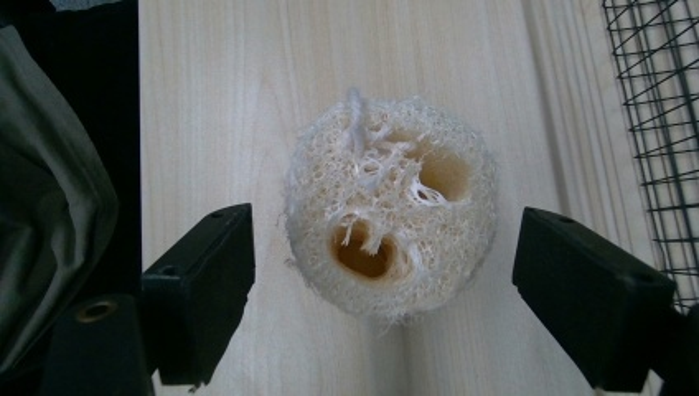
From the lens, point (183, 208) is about 7.2 inches away.
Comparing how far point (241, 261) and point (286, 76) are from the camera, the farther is point (286, 76).
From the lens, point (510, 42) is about 7.2 inches away.
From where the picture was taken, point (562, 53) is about 7.1 inches away.
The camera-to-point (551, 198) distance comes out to 6.7 inches.
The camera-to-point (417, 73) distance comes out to 7.3 inches.
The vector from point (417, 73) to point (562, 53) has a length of 2.9 inches.
